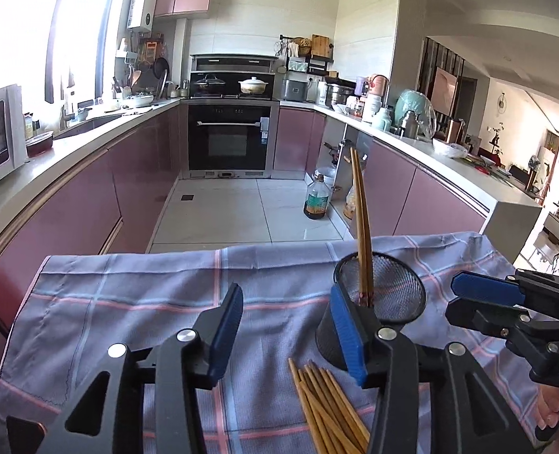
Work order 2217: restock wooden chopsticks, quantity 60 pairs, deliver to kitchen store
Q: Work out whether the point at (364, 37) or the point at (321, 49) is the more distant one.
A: the point at (321, 49)
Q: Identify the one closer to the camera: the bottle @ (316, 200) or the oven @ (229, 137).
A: the bottle
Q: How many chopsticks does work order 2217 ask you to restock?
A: 60 pairs
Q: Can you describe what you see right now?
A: I see a table with a black mesh cup holding thin wooden sticks and more sticks lying in front of it, with my gripper fingers in the foreground and a kitchen behind.
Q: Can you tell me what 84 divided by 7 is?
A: 12
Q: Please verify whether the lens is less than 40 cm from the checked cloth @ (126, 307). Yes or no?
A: yes
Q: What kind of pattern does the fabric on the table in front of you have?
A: It has a checked pattern of pinkish and pale lines on a bluish-grey background.
